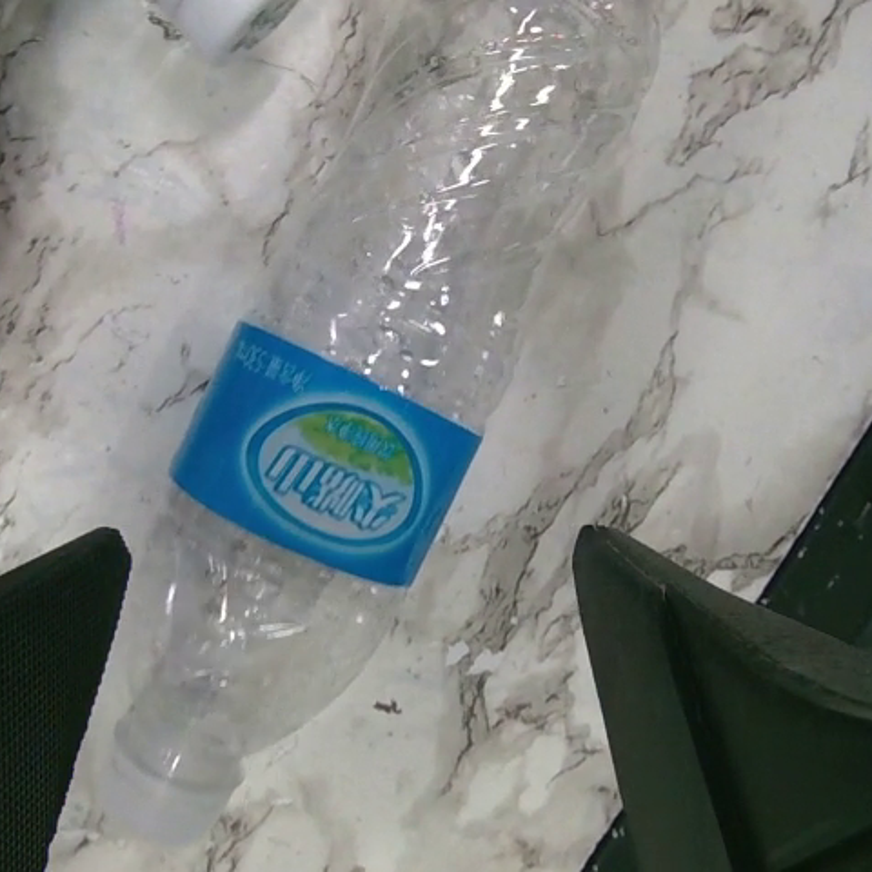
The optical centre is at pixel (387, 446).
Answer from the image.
Camera-frame coordinates of the blue-labelled bottle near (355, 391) (x right, y down, z forward), in centimeters?
Answer:
[-0.6, -1.1, 15.9]
Give the vector from the gripper fingertips to the blue label in centimeters, in the camera frame with x right, y down, z forward.
Answer:
[-0.6, -1.6, 1.0]
